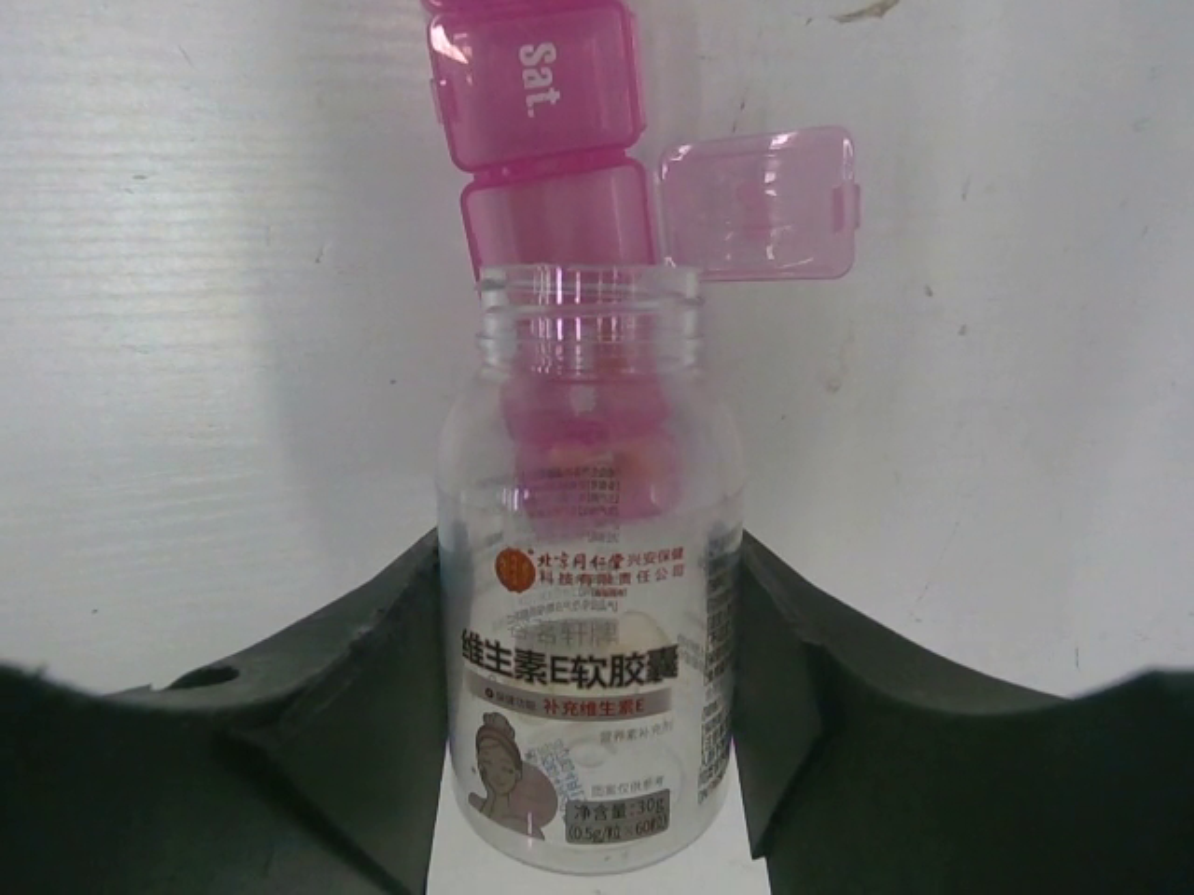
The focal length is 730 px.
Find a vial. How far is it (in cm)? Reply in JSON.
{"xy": [590, 476], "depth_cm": 10.2}
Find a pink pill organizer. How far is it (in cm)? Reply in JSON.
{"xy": [536, 88], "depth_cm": 13.6}
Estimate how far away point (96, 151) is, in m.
0.147
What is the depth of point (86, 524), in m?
0.176
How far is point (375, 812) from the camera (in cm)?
8.7
